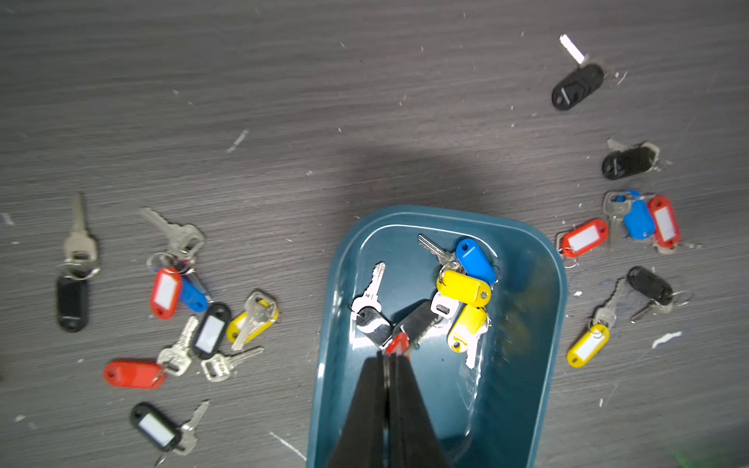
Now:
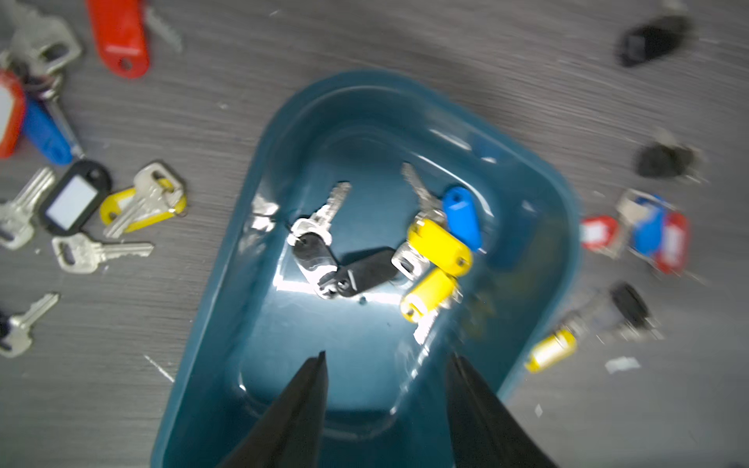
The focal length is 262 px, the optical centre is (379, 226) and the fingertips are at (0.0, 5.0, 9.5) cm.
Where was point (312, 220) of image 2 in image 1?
[365, 297]
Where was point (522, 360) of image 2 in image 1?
[557, 363]
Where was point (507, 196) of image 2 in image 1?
[501, 238]
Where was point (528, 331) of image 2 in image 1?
[547, 339]
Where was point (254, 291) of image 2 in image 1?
[337, 361]
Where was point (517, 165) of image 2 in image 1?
[496, 227]
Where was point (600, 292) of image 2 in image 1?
[618, 282]
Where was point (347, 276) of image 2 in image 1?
[400, 331]
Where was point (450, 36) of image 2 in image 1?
[425, 141]
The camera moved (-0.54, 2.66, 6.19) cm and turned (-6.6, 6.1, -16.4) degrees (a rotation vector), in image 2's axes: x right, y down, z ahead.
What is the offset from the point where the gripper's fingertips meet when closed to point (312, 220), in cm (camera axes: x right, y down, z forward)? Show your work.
Match in image 1: (365, 297)
Lens distortion: small, but non-square pixels can throw off triangulation
Estimated depth ≈ 17.2 cm
Right of the camera = (x - centre x) × depth / focal length = (312 - 379) × 17.2 / 262 = -4.4 cm
Down from the camera = (y - centre y) × depth / focal length = (220 - 226) × 17.2 / 262 = -0.4 cm
Offset = (right, down, depth) - fingertips = (-4.4, -0.4, 17.2) - (0.0, 5.0, 9.5) = (-4.4, -5.4, 7.7) cm
Between the fingers? no
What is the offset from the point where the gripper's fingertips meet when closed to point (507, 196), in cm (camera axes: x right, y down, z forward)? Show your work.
Match in image 1: (501, 238)
Lens distortion: small
Corrected for the turn = (501, 238) rotated by (6.6, -6.1, 16.4) degrees = (465, 237)
Disparity in x = 465 - 507 = -42 px
Pixels from centre = 465 - 379 = 86 px
Depth = (focal length × move right - pixels from centre × move ahead) / disparity = (262 × (-0.54) - 86 × 6.19) / (-42) = (-141.48 - 532.34) / (-42) = -673.82 / (-42) = 16.0 cm
Right of the camera = (x - centre x) × depth / focal length = (507 - 379) × 16.0 / 262 = 7.8 cm
Down from the camera = (y - centre y) × depth / focal length = (196 - 226) × 16.0 / 262 = -1.8 cm
Offset = (right, down, depth) - fingertips = (7.8, -1.8, 16.0) - (0.0, 5.0, 9.5) = (7.8, -6.8, 6.5) cm
Between the fingers? no
